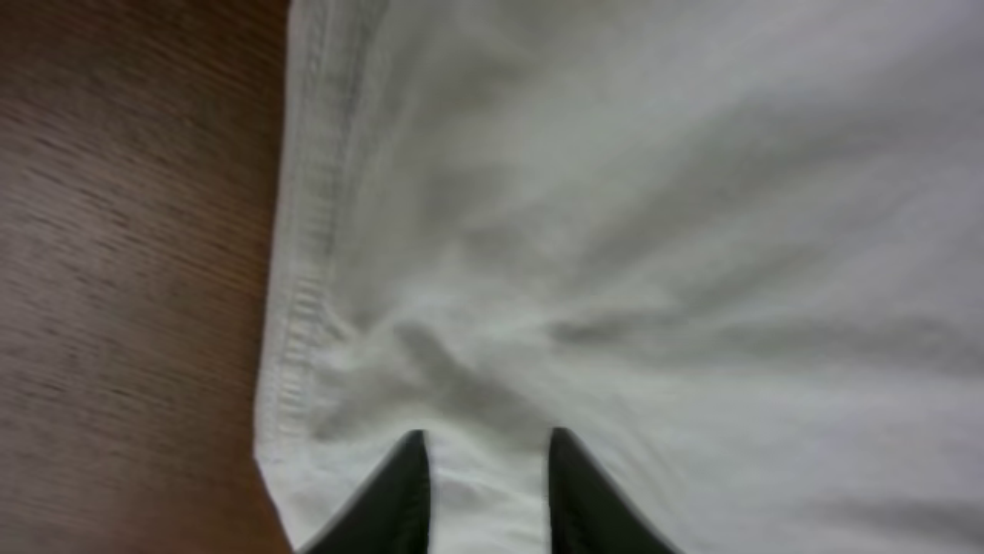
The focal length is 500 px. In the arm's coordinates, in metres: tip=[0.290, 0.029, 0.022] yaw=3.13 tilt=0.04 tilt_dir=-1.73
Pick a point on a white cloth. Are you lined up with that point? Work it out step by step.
White cloth: pixel (631, 220)
Spot straight below the gripper: (489, 361)
Gap right in the image ≈ 0.031 m
Gap up in the image ≈ 0.037 m
Image right, in the arm's axes = (cos(yaw), sin(yaw)) = (cos(3.13), sin(3.13)) = (-1.000, 0.012)
Image up, in the arm's axes = (-sin(yaw), cos(yaw)) = (-0.012, -1.000)
Move = gap right × image right + gap up × image up = 0.031 × (-1.000, 0.012) + 0.037 × (-0.012, -1.000) = (-0.031, -0.037) m
New position = tip + move = (0.290, 0.029) + (-0.031, -0.037) = (0.259, -0.008) m
Distance to move = √((-0.031)² + (-0.037)²) = 0.048 m
Lined up (within 0.02 m)? 0.048 ≥ 0.02, so no
